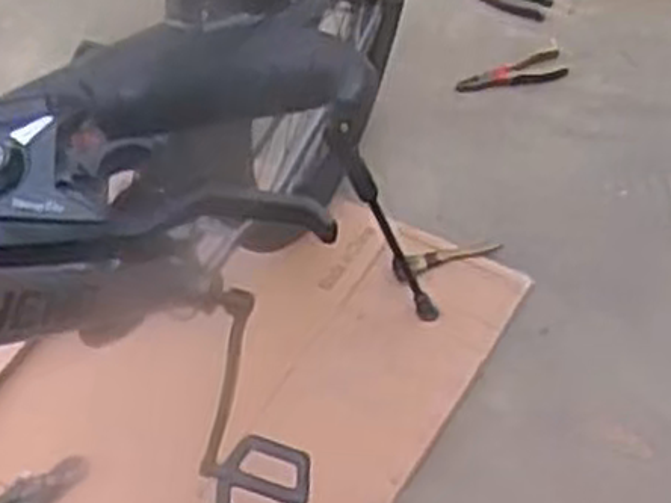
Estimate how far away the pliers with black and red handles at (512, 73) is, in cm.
161.7
